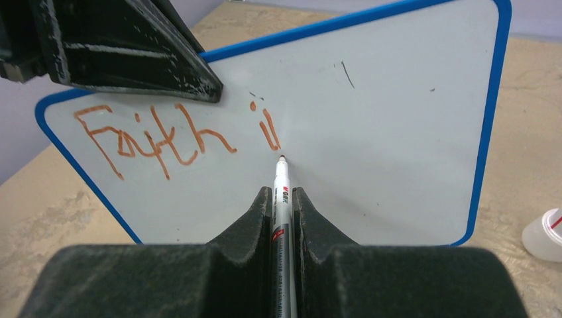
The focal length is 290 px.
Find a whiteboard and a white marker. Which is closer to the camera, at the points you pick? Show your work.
Whiteboard: at (360, 94), depth ~ 18.3 cm
White marker: at (283, 203), depth ~ 14.3 cm
Compare the depths: 14.3 < 18.3
Closer: white marker
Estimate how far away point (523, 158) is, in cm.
31.0
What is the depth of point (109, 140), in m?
0.207
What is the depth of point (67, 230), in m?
0.407
